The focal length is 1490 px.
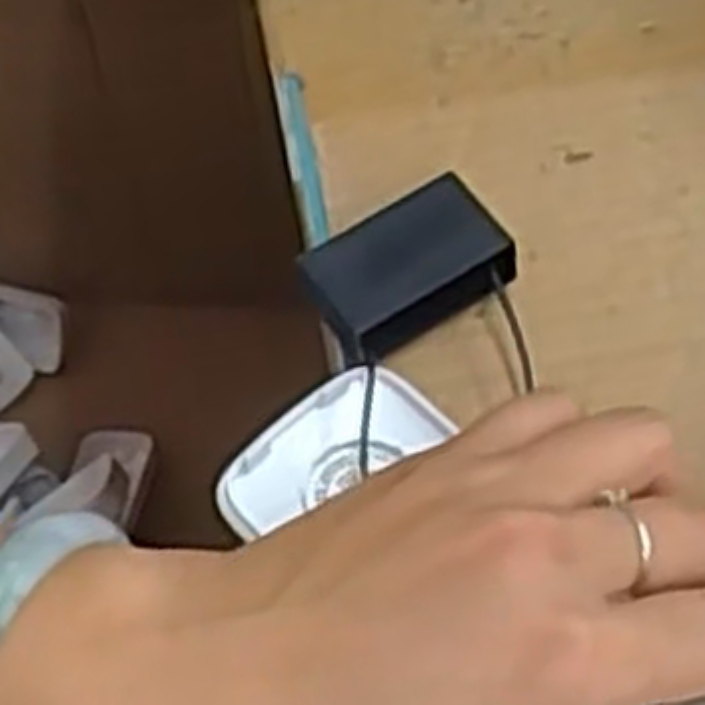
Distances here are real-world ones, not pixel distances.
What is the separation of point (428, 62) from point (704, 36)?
80 millimetres

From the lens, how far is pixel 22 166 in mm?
1097

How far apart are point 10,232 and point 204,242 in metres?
0.14

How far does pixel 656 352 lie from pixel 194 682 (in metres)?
0.16

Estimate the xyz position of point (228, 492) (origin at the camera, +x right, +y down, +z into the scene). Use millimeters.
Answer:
(-29, 34, 359)

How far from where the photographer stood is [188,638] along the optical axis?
288 mm

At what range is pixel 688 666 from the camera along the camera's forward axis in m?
0.28

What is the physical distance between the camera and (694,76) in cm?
42.0

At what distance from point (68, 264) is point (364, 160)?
81.0 centimetres

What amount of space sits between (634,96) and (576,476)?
0.506 feet

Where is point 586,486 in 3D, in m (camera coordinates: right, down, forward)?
(0.047, 0.027, 0.300)

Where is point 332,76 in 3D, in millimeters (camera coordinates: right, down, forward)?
(-5, -76, 419)

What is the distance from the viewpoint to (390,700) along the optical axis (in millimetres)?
273

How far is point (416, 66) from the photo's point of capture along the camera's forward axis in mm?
419

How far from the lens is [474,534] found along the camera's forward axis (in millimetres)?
283

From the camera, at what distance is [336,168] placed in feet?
1.34

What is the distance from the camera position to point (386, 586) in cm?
28.2

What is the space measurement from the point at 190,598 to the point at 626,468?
93 mm
